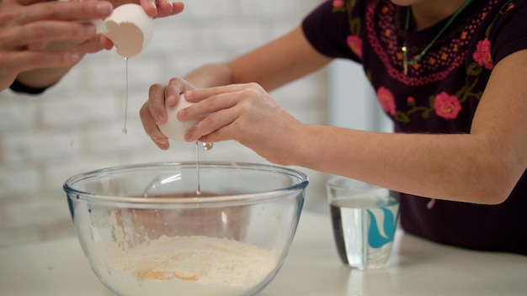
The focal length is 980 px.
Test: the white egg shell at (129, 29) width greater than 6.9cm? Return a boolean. False
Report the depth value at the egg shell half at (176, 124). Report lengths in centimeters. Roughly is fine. Approximately 91cm.
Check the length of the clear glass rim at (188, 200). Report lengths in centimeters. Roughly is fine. Approximately 22cm.
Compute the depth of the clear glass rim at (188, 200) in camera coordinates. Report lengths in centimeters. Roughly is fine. Approximately 83cm.
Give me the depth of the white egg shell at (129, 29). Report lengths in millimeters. Approximately 886mm.
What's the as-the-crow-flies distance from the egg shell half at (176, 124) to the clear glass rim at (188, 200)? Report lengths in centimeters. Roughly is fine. Approximately 11cm.
